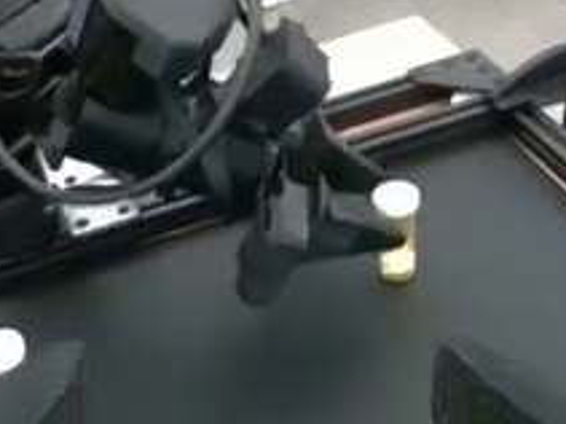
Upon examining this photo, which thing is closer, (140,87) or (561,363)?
(140,87)

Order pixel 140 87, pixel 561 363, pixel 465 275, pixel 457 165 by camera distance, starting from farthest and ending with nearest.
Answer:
pixel 457 165, pixel 465 275, pixel 561 363, pixel 140 87

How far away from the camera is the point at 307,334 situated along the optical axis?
0.532 meters

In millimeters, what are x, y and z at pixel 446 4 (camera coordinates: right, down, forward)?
(456, -594, 2568)

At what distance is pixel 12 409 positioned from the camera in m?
0.081

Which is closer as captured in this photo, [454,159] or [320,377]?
[320,377]

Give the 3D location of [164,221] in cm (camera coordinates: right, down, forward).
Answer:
(-8.5, 0.7, 61.0)

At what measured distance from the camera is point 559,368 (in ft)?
1.632

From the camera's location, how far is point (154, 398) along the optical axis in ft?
1.651

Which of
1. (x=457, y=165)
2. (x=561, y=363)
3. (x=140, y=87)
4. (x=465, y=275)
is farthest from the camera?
(x=457, y=165)

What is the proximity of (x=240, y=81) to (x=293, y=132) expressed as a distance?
62 mm

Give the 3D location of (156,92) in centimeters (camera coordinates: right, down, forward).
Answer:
(-6.8, -6.3, 45.8)

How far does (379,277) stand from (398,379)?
82 mm

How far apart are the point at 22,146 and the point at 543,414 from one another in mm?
466

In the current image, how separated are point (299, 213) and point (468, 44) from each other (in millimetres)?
2032

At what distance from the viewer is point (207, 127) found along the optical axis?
45.9cm

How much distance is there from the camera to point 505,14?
2.477m

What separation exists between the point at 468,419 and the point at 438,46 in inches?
28.06

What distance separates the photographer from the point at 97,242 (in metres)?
0.598

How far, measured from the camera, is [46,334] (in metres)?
0.550

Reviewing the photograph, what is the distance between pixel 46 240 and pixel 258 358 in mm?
177

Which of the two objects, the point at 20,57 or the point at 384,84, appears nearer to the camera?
the point at 20,57

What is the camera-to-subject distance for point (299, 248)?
445 mm
